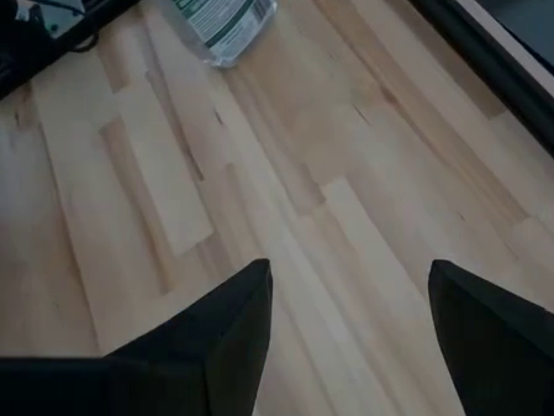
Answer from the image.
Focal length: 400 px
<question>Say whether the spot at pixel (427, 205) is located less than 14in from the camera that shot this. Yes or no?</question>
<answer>Yes.</answer>
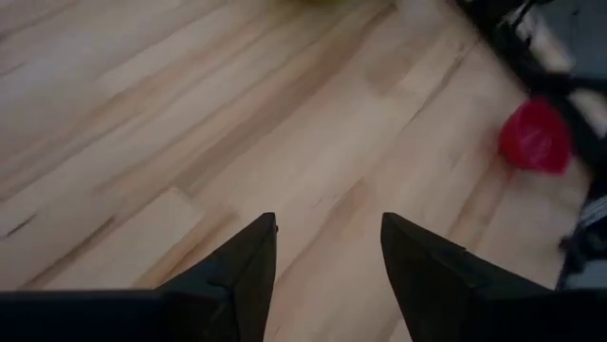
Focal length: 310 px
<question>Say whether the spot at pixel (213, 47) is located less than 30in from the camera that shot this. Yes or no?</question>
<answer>Yes.</answer>
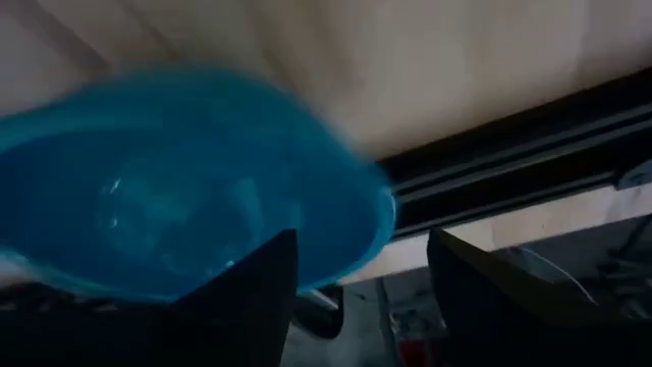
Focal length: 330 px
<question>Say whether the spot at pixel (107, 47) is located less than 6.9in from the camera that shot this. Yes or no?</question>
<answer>Yes.</answer>
